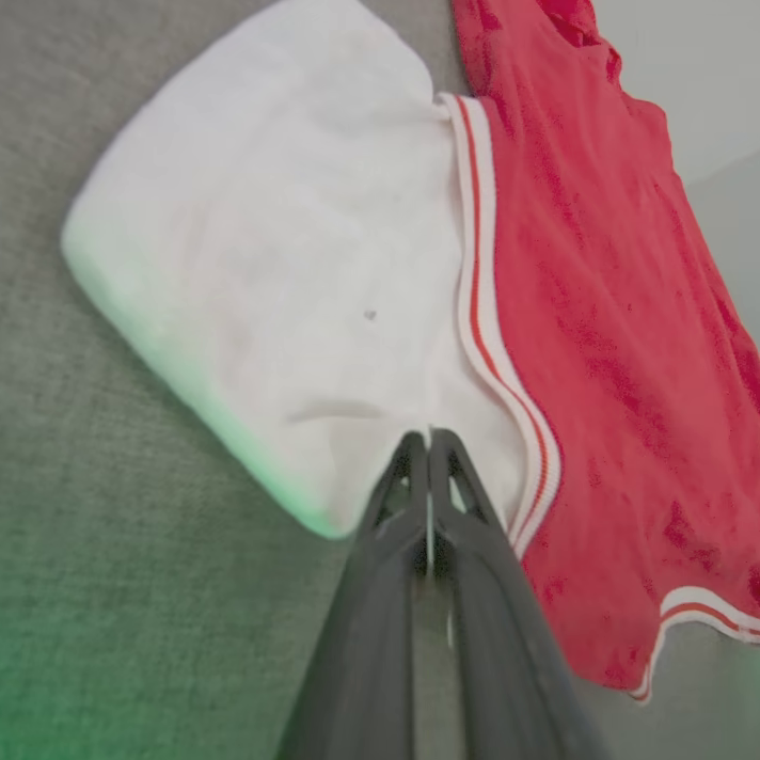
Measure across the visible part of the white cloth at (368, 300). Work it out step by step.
Physical size: about 12.6 cm
Edge pixels: (165, 86), (524, 465)
Apparent size = sqrt((524 - 165)^2 + (465 - 86)^2) = 522 px
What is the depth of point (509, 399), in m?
0.153
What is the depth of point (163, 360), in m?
0.098
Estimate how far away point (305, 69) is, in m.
0.130
